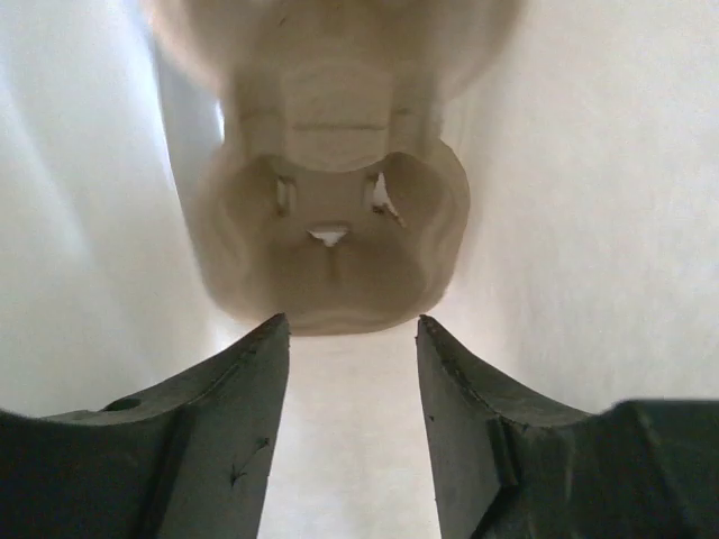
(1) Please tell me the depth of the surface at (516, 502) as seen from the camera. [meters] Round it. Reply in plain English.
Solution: Looking through the camera, the surface at (516, 502) is about 0.06 meters away.
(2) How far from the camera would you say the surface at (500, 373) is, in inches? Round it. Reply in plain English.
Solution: Looking through the camera, the surface at (500, 373) is about 4 inches away.
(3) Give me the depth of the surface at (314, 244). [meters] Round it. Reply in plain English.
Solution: The depth of the surface at (314, 244) is 0.14 meters.
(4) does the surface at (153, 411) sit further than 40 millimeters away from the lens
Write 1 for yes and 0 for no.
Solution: 1
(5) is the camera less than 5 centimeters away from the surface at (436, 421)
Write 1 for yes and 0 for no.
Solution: 0
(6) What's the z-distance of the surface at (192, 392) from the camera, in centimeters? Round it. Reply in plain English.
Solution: From where the picture was taken, the surface at (192, 392) is about 8 centimeters away.
